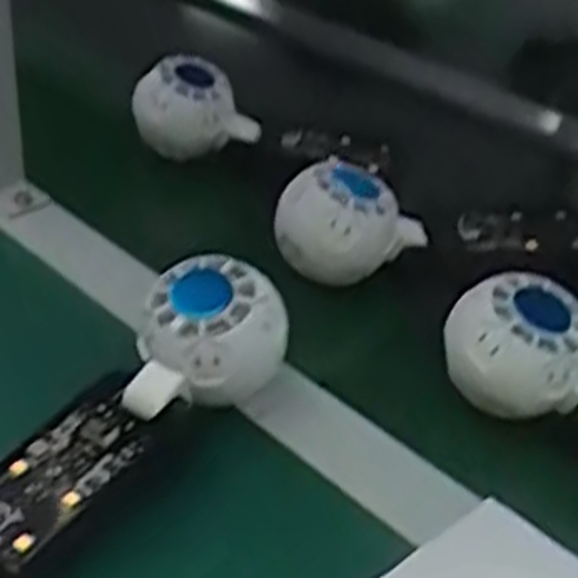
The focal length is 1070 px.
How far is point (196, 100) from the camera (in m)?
0.662
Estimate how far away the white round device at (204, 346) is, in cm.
45.2
